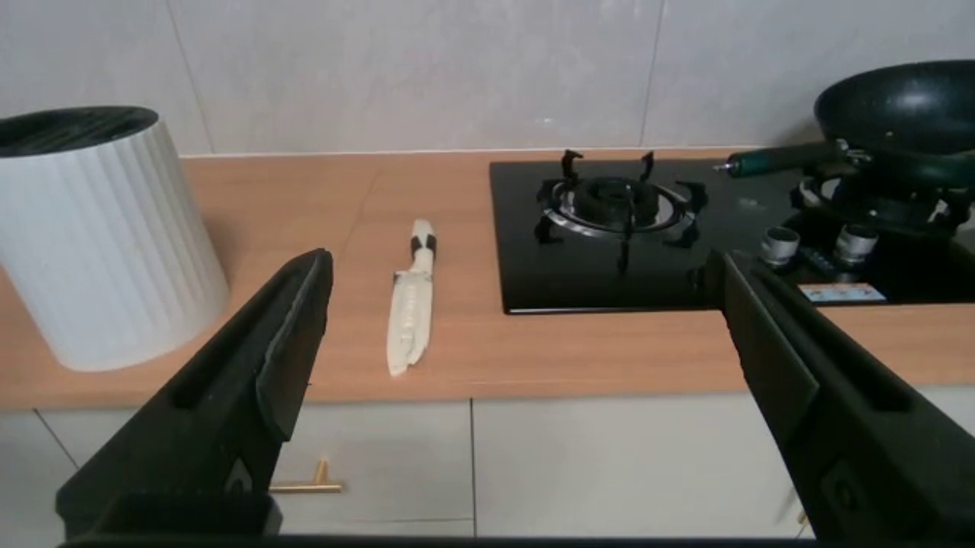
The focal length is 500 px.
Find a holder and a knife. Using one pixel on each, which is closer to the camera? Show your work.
Holder: pixel (99, 236), depth ≈ 38.2 cm
Knife: pixel (410, 296), depth ≈ 52.5 cm
Comparison: 38.2 < 52.5
Closer to the camera: holder
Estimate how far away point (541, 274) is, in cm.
57.6
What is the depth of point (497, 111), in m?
0.891
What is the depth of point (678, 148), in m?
0.934
